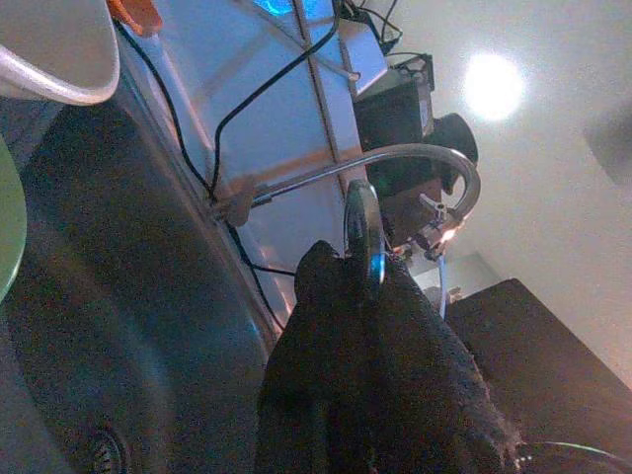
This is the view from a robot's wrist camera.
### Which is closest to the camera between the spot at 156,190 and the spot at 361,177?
The spot at 156,190

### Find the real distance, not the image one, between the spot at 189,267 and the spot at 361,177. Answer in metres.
Around 0.276 meters

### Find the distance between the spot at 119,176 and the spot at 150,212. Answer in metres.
Around 0.057 meters

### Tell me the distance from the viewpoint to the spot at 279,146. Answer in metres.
Around 0.548 meters

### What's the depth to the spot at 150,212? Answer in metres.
Around 0.463 meters

